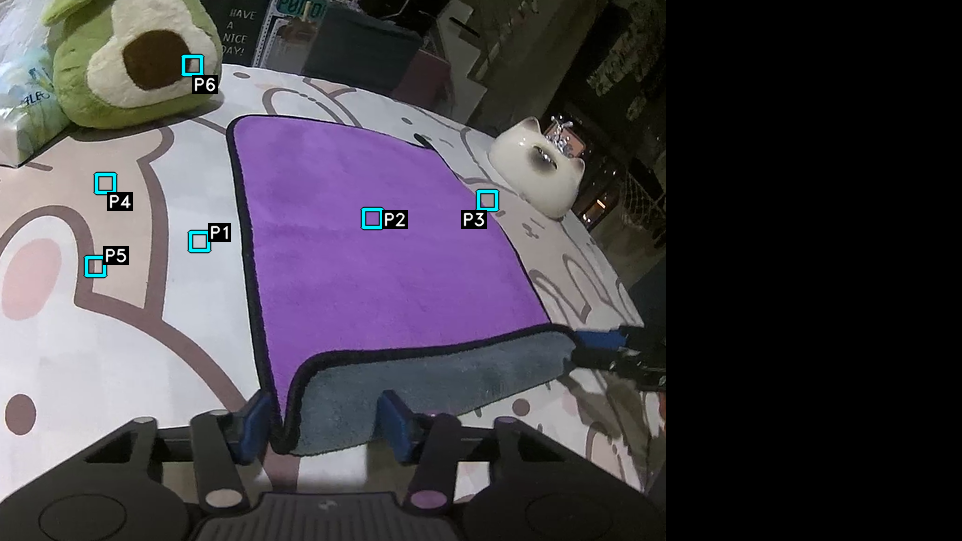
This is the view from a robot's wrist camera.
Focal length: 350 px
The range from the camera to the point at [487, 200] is 43 cm.
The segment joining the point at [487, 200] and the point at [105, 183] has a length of 43 cm.
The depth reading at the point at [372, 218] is 28 cm.
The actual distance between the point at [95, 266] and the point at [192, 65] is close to 21 cm.
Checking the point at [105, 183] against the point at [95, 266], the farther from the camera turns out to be the point at [105, 183].
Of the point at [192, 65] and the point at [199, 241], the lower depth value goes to the point at [199, 241].
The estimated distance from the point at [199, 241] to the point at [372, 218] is 14 cm.
